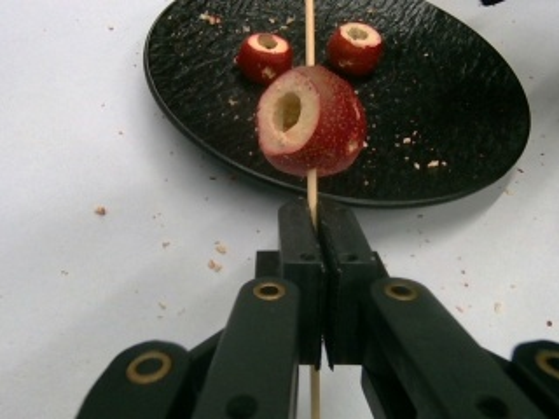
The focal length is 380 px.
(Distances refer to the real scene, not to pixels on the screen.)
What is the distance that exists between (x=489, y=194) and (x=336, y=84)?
14.6cm

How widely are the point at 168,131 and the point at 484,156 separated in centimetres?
15.4

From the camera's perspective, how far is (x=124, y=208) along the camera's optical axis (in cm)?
16.0

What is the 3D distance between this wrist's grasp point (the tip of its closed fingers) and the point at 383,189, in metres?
0.059

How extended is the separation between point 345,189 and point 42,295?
12.0cm

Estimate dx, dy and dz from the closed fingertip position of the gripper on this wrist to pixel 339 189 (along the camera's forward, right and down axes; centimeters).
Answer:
(4.0, 1.7, -1.6)

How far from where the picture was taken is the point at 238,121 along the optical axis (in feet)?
0.590

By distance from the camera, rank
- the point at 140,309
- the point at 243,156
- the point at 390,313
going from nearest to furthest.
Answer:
the point at 390,313 < the point at 140,309 < the point at 243,156

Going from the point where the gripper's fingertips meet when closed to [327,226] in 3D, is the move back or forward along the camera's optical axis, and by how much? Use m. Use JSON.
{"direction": "back", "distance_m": 0.028}

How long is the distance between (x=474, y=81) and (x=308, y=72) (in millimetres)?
184

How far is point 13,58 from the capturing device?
0.686 feet

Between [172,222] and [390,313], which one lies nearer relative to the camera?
[390,313]

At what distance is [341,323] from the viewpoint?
0.077 meters

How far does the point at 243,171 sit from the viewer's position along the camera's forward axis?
15.1cm

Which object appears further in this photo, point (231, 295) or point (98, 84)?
point (98, 84)

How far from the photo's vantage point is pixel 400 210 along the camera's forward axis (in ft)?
0.587

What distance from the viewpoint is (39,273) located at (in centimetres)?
13.9

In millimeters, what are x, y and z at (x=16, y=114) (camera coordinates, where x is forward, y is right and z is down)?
(184, -130, -47)

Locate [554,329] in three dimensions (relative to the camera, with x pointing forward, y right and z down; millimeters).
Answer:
(152, 110, 48)

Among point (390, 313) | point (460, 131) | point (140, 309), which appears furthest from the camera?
point (460, 131)

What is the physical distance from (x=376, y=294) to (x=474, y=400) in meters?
0.025

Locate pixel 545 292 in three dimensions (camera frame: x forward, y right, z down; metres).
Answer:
(0.162, 0.113, 0.035)

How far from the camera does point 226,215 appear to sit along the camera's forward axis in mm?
165

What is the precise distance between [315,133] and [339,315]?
0.124 ft

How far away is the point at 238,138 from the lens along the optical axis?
0.169 metres

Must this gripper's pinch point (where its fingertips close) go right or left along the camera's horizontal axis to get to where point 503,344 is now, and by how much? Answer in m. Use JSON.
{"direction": "right", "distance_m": 0.078}

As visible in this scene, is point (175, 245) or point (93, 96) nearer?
point (175, 245)
